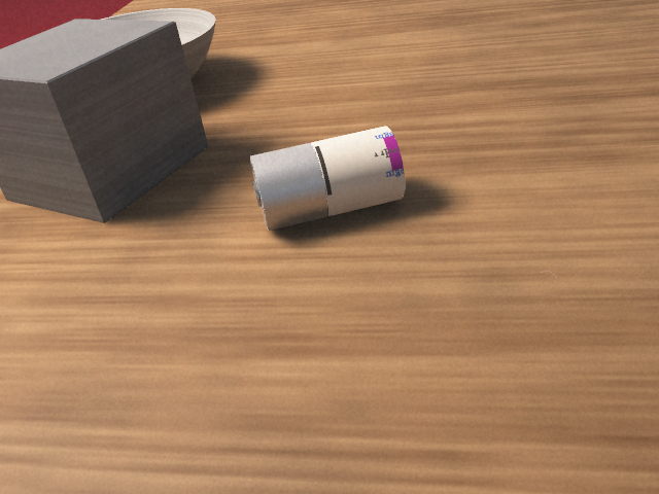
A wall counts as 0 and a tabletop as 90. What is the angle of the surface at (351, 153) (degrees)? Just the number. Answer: 57
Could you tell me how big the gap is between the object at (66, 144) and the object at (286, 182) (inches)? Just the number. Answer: 2.6
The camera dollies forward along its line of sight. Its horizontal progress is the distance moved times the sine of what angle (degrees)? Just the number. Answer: 55
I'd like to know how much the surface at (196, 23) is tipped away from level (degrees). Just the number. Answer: 65
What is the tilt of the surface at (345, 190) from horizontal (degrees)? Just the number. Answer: 86
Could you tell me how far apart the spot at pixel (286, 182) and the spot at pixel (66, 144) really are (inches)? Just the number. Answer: 4.0
